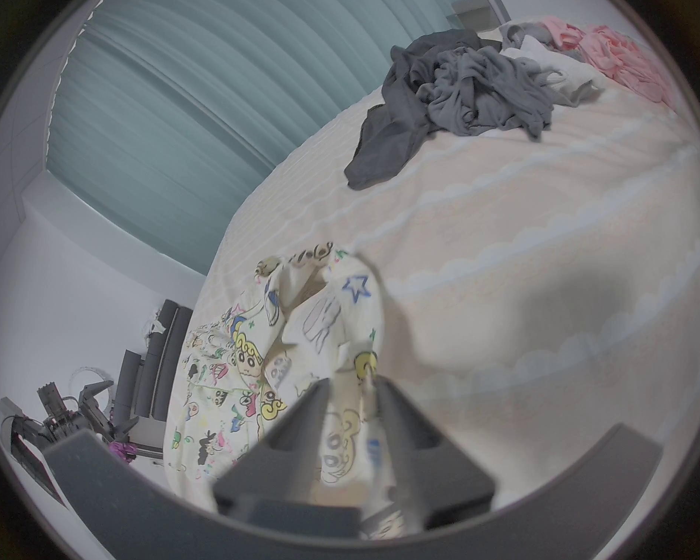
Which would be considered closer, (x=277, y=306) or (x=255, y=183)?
(x=277, y=306)

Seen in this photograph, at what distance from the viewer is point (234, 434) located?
0.18 metres

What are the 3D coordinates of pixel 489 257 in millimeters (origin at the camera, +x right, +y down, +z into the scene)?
(98, -16, 117)

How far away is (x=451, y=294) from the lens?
0.409ft

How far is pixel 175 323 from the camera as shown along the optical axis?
1.55m

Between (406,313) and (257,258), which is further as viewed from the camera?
(257,258)

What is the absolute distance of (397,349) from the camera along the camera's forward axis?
13.2 centimetres

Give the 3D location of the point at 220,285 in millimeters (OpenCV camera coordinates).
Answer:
(-395, 15, 517)

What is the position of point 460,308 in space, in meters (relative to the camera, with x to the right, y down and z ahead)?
(0.073, 0.019, 0.117)

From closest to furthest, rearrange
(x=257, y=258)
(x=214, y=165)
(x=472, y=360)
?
1. (x=472, y=360)
2. (x=257, y=258)
3. (x=214, y=165)

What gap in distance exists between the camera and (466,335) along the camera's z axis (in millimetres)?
107

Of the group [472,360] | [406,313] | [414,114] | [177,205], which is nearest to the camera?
[472,360]

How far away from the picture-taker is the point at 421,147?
221mm

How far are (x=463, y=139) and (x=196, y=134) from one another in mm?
1564

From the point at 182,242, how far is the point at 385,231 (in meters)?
2.27

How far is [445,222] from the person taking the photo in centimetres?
15.1

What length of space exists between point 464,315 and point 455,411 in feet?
0.20

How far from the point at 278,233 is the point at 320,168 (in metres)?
0.20

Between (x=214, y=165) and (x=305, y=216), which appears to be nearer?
(x=305, y=216)

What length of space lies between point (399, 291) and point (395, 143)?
8.05 inches

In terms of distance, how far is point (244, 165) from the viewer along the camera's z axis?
3.707 ft

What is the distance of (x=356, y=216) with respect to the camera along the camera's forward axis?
238 mm

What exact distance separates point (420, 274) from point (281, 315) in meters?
0.12
